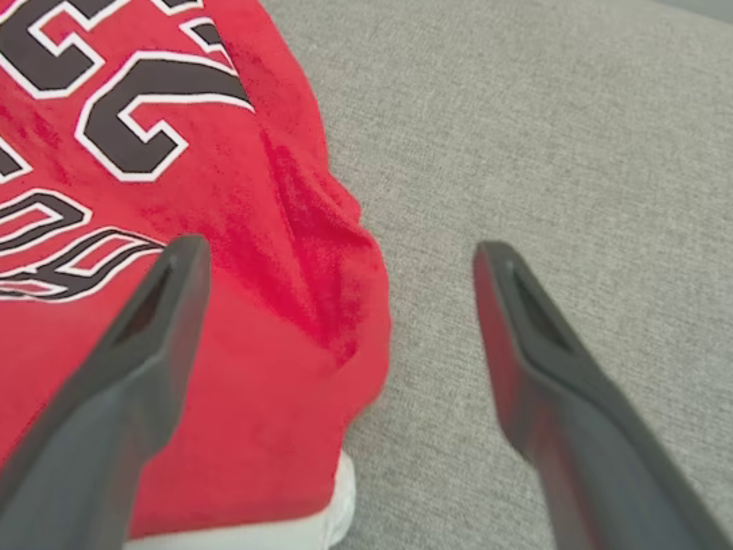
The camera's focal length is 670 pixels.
> The surface at (91, 95) — depth?
Options: 0.116 metres | 0.219 metres | 0.062 metres
0.219 metres
> how far away is the surface at (514, 102) from the camera in this shot
Options: 0.283 metres | 0.486 metres
0.283 metres
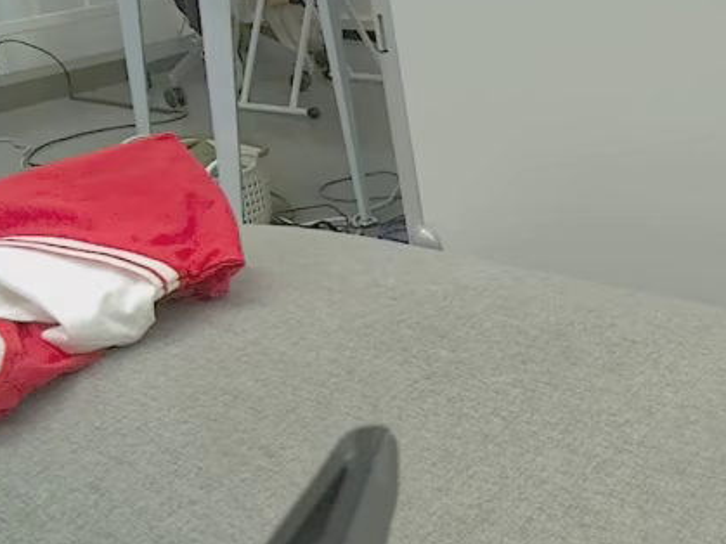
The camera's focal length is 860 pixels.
> The surface at (350, 532) — depth?
Options: 0.089 metres | 0.056 metres | 0.142 metres | 0.035 metres
0.089 metres
> how far away is the surface at (265, 300) from the camera in this shot
Options: 0.705 metres | 0.502 metres | 1.394 metres | 0.992 metres
0.502 metres
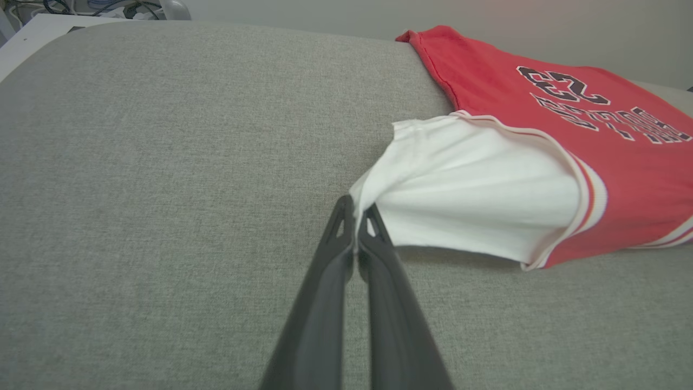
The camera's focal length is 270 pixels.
> The surface at (486, 28) — depth?
Options: 0.072 metres | 0.488 metres | 0.137 metres | 0.258 metres
0.488 metres
> how far away is the surface at (127, 108) from the camera in this shot
Options: 0.136 metres | 0.199 metres
0.199 metres
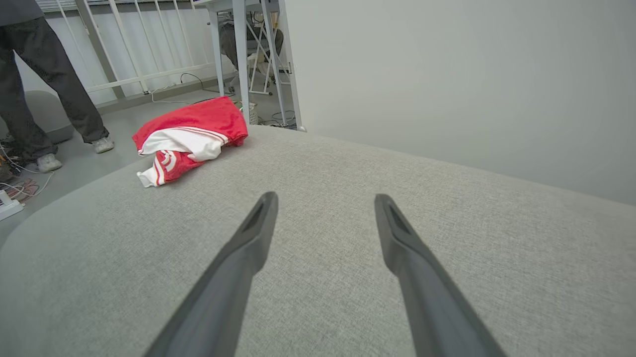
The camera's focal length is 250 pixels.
> The surface at (170, 44) — depth?
Options: 1.209 metres | 0.562 metres | 2.602 metres | 0.261 metres
2.602 metres
> how far away is the surface at (506, 172) from the camera in this shot
Options: 0.236 metres | 0.503 metres | 0.111 metres
0.503 metres
